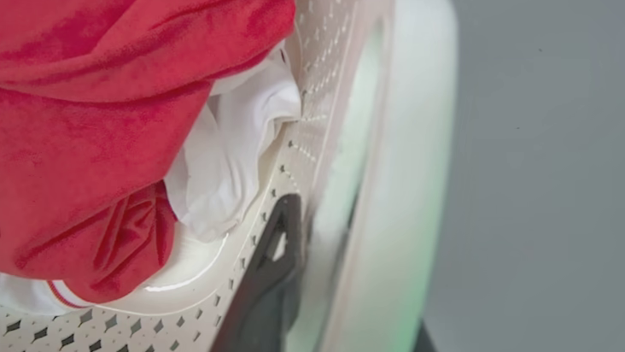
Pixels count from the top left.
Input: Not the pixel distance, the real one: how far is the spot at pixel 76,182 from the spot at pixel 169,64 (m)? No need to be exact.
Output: approx. 0.06 m
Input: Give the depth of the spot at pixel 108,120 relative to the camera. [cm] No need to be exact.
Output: approx. 17 cm
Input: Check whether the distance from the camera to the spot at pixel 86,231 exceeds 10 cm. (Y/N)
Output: Y
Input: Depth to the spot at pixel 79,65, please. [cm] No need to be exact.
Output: approx. 16 cm
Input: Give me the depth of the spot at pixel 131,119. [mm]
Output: approx. 172 mm
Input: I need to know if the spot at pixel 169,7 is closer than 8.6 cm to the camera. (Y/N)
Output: N
